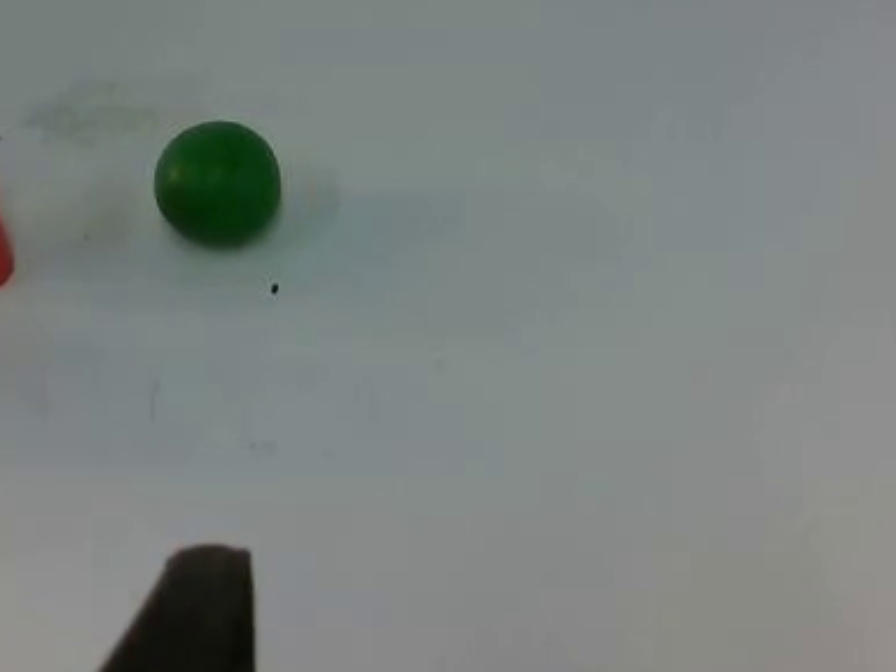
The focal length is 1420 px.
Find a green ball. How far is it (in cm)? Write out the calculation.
Position in the image: (218, 169)
Endpoints: (155, 184), (279, 184)
Size in pixels = 279 - 155 = 124 px
Physical size: about 4.3 cm
Distance from the camera = focal length * physical size / size in pixels = 1420 * 4.3 / 124 = 49.2 cm
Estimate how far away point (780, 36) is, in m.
0.568
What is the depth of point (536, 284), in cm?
49.1
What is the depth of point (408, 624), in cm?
41.2
